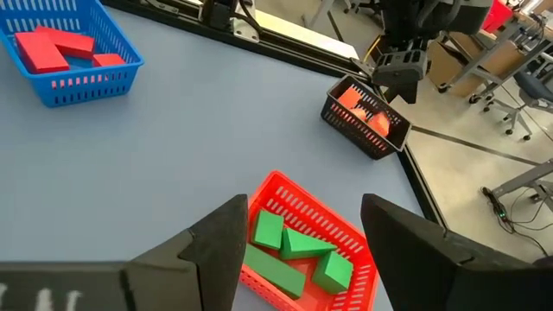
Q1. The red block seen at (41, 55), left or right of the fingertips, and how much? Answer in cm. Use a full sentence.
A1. The left/right displacement of the red block seen at (41, 55) relative to the tool tip is 26.3 cm to the left.

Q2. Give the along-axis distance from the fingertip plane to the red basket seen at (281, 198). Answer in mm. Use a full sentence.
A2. Projected onto the approach axis, the distance from the fingertips to the red basket seen at (281, 198) comes to 186 mm.

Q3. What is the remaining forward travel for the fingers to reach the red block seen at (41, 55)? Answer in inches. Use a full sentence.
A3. Depth-wise, along the approach, the red block seen at (41, 55) lies in front of the fingers by 8.6 in.

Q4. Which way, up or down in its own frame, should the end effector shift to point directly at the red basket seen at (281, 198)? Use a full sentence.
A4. In the end effector's frame, the vertical direction toward the red basket seen at (281, 198) is down.

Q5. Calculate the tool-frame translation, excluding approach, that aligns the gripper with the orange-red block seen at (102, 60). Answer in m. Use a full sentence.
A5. The alignment correction needed for the orange-red block seen at (102, 60) in the gripper's own frame is 0.220 m to the left and 0.048 m up.

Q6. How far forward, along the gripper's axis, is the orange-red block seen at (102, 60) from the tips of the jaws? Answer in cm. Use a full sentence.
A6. The forward offset of the orange-red block seen at (102, 60) from the gripper's fingertips along the gripper's axis is 25.5 cm.

